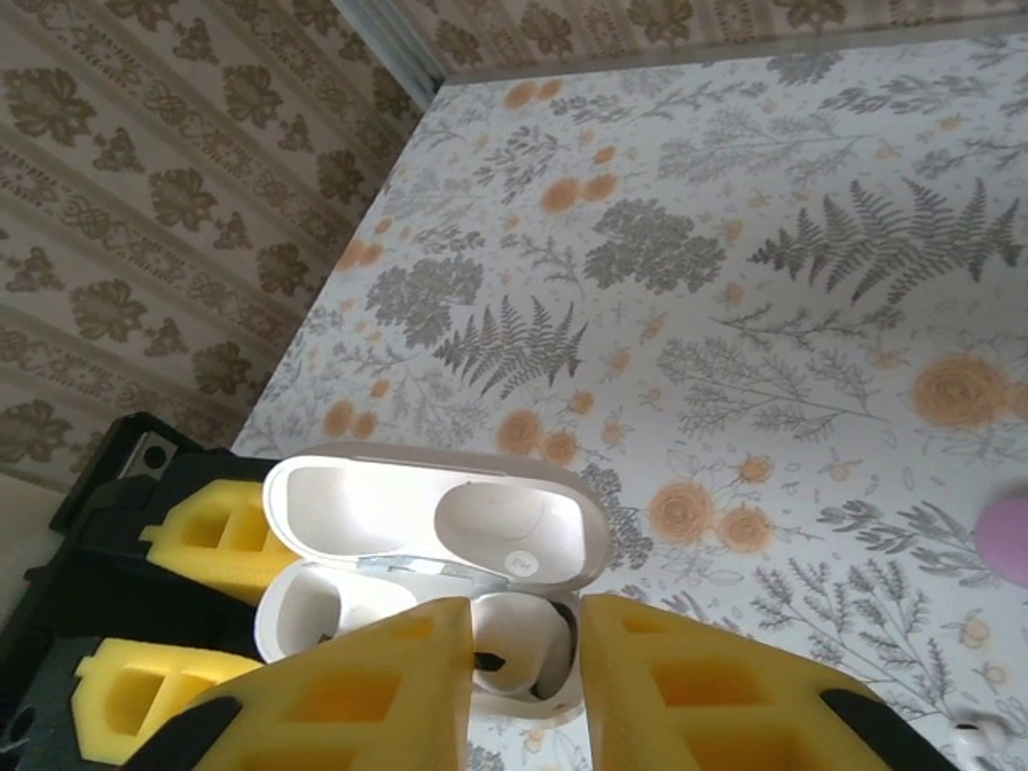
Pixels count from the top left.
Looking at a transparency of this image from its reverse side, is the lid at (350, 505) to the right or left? right
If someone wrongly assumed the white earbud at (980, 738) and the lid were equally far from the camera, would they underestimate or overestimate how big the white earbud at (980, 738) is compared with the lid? underestimate
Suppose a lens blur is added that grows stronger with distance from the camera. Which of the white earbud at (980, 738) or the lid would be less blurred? the lid
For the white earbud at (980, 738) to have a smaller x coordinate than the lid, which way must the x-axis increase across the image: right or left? left
